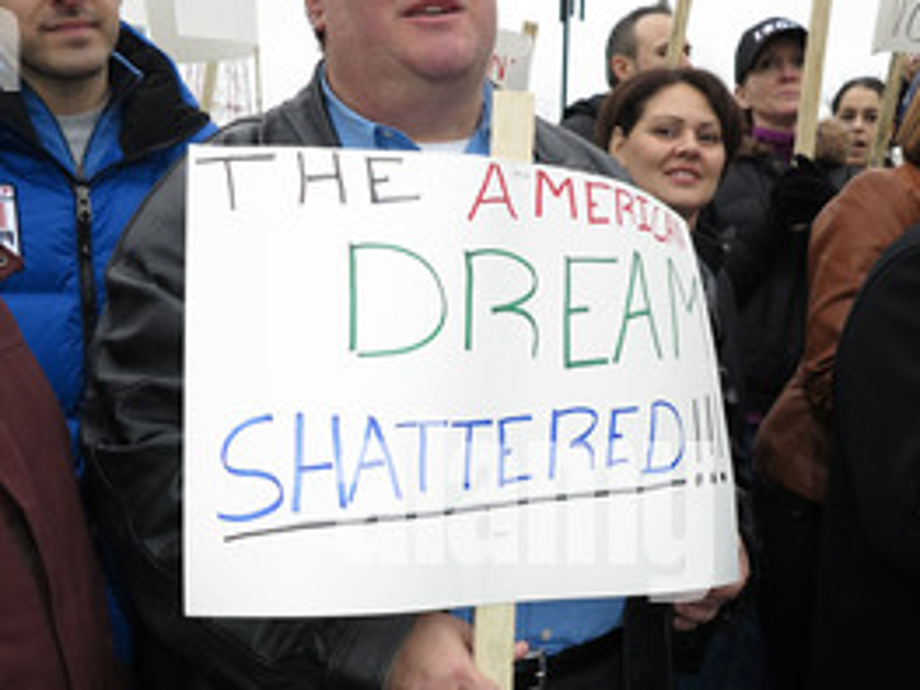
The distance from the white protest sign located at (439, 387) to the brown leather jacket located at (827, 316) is 4 feet.
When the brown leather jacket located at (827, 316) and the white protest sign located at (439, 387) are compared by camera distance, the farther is the brown leather jacket.
